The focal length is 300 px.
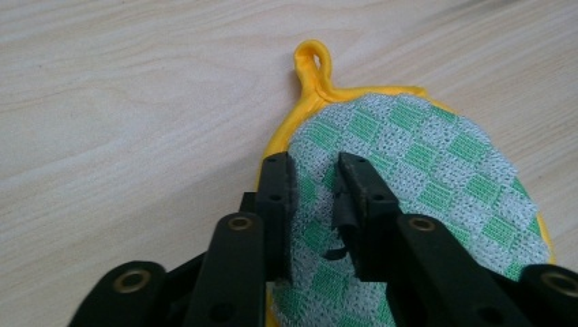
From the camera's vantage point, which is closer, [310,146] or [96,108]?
[310,146]

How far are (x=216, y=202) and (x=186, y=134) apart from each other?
3.3 centimetres

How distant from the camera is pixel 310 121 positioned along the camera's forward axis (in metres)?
0.102

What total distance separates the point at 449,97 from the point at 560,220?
0.080 meters

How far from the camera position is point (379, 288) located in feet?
0.277

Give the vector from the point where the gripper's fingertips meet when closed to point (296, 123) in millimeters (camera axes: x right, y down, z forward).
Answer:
(-7, -23, 3)

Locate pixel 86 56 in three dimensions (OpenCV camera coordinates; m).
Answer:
(-0.092, -0.048, 0.132)

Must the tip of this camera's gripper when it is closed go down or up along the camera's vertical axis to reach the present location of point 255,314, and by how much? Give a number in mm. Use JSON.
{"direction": "down", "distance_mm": 16}

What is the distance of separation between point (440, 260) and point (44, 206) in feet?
0.461

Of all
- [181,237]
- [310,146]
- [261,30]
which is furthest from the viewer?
[261,30]

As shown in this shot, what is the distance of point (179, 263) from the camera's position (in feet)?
0.388

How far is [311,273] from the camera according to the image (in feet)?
0.279

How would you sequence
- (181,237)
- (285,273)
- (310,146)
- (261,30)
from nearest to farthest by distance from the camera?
(285,273), (310,146), (181,237), (261,30)

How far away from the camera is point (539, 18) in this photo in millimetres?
170

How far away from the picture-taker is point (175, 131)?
0.426 ft

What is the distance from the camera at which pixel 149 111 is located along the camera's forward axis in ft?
0.428

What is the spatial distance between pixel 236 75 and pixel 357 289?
105 millimetres

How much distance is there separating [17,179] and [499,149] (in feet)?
0.715

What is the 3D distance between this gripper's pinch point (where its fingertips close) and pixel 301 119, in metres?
0.025

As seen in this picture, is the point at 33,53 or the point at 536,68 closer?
the point at 33,53

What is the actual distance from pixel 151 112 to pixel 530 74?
0.647ft

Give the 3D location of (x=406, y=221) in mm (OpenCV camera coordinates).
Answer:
(28, 14, 70)

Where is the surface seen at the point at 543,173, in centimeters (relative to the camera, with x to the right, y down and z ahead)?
(12.8, 0.5, 14.8)

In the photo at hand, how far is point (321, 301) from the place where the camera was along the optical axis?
0.093m

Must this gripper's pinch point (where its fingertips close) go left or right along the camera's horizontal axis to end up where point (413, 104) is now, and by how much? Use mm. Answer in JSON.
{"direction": "right", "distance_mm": 39}

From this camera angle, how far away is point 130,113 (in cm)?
12.9

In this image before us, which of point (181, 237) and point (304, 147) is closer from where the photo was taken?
point (304, 147)
